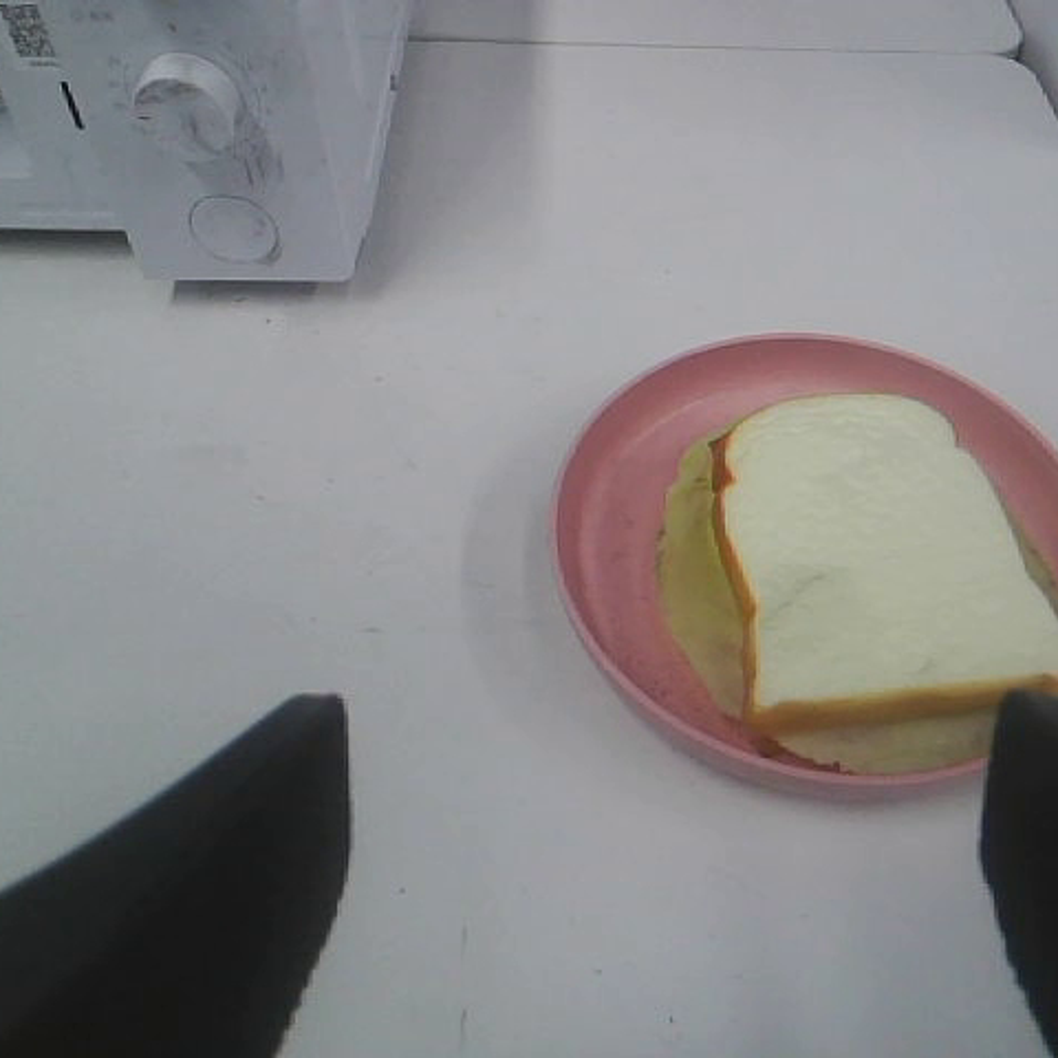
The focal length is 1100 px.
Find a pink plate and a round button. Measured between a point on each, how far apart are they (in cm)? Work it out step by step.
Pink plate: pixel (620, 468), depth ≈ 45.0 cm
Round button: pixel (234, 230), depth ≈ 48.1 cm
Offset in the image plane ≈ 19.8 cm
Depth offset = 48.1 - 45.0 = 3.1 cm
Straight-line distance = √(offset in the image plane² + depth offset²) = √(19.8² + 3.1²) = 20.0 cm
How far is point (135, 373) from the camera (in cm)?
48.6
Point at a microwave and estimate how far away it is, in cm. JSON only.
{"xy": [214, 131], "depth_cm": 42.5}
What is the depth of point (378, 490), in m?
0.452
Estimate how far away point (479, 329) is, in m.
0.517
